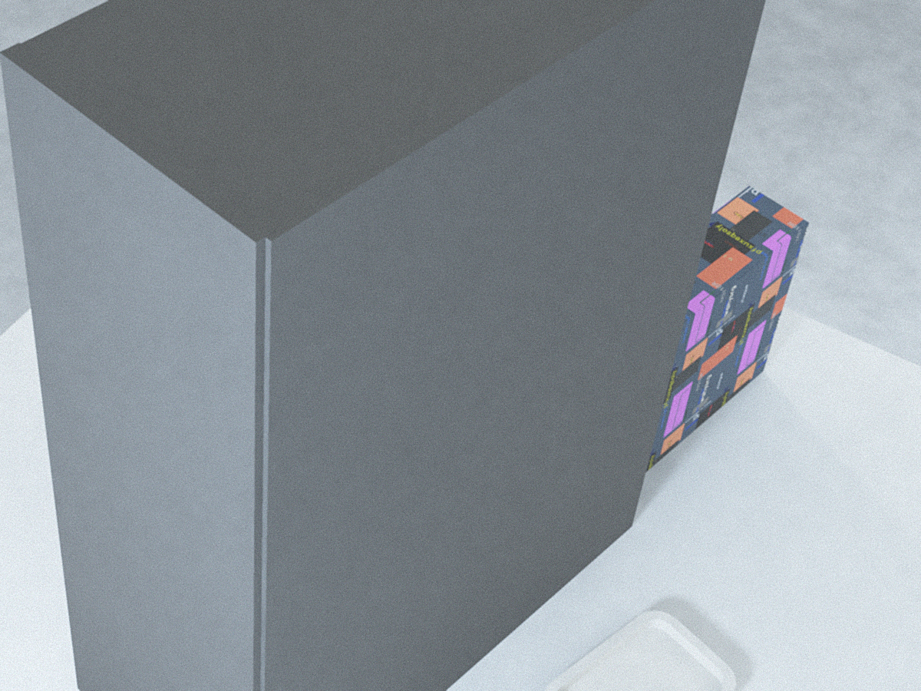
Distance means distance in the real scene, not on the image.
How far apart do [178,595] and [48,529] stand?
342mm

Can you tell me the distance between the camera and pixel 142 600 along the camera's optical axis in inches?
43.10

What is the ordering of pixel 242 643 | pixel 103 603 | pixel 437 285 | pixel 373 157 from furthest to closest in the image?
pixel 103 603
pixel 242 643
pixel 437 285
pixel 373 157

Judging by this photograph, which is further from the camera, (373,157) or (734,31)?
(734,31)

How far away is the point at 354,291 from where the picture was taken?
870mm

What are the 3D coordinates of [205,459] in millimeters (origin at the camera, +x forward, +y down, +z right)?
(933, 60, -134)

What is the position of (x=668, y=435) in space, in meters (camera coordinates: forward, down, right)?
(1.441, 0.073, 0.168)

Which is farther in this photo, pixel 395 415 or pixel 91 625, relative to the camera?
pixel 91 625

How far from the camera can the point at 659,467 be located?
1.455 m

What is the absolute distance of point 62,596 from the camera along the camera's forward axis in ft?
4.326

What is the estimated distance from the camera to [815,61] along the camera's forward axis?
2.947m

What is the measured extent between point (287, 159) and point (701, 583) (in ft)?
2.193

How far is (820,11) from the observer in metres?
3.047

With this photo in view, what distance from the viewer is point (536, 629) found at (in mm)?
1335

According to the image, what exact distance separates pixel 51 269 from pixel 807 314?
5.690 feet

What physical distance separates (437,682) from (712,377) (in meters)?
0.354

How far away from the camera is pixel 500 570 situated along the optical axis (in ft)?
4.068

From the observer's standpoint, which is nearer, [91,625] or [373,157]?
[373,157]

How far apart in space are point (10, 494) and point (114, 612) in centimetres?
27.8

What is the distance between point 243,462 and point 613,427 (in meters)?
0.411

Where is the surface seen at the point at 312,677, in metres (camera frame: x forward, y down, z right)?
(1.093, 0.203, -0.091)

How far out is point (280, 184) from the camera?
0.815 m

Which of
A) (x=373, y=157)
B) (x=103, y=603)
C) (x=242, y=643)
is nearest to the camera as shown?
(x=373, y=157)
